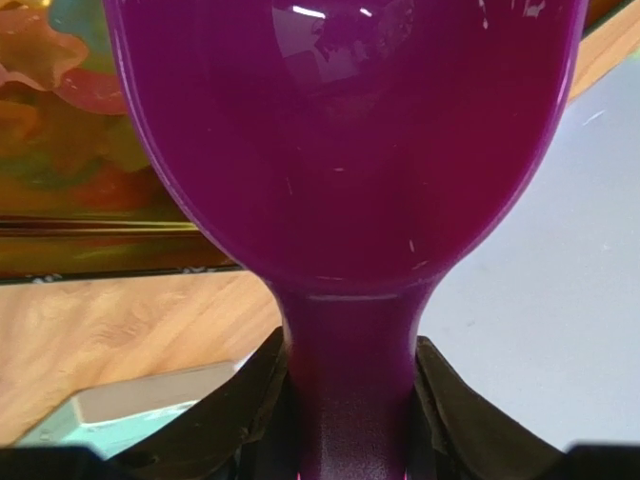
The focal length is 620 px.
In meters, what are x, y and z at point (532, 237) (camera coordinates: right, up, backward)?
(0.118, 0.001, -0.334)

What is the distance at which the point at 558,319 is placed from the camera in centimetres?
32.7

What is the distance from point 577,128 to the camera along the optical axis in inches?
12.23

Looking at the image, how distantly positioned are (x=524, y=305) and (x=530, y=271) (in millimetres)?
20

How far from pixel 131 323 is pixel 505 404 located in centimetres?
21.6

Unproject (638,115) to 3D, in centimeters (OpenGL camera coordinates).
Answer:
(15.5, 6.0, -29.0)

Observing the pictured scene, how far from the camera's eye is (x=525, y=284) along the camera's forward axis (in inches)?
13.35

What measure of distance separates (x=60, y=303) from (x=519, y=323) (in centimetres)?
23.8

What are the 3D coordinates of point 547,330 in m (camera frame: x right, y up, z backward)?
(0.127, -0.051, -0.332)

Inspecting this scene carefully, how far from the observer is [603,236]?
1.006 ft

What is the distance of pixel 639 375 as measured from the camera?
11.72 inches

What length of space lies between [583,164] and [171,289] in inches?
8.50

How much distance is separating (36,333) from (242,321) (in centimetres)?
14.0

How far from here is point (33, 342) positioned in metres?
0.29

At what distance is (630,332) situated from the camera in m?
0.30

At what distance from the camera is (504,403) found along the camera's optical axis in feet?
1.17

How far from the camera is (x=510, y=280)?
346 millimetres
